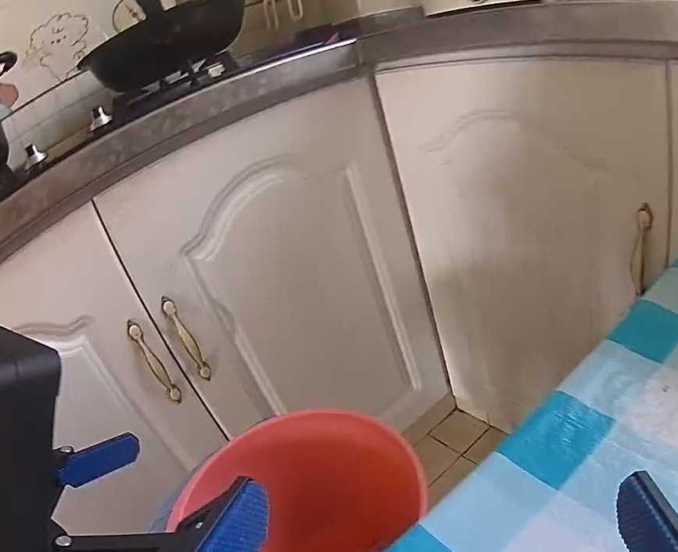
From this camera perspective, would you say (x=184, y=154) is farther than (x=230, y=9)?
No

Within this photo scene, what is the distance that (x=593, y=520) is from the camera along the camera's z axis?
175mm

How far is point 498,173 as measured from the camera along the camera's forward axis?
0.566 meters

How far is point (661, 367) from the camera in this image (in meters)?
0.238

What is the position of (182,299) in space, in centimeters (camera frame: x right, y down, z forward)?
(-20.2, 2.5, 59.7)

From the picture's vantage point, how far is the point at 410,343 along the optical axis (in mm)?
848

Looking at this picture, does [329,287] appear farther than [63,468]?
Yes

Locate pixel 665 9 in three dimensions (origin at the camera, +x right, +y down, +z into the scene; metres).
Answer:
(0.245, -0.235, 0.286)

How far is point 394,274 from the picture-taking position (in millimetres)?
789

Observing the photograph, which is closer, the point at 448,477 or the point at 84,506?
the point at 84,506

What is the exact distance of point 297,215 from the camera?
2.176ft

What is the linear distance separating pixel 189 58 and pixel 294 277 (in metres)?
0.402

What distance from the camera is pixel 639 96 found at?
14.43 inches

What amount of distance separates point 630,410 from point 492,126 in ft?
1.328

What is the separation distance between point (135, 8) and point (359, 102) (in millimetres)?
649

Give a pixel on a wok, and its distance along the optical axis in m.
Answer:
[171, 40], 0.641 m

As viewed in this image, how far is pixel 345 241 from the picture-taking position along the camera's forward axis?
0.721 meters

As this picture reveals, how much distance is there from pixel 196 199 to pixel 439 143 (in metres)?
0.321
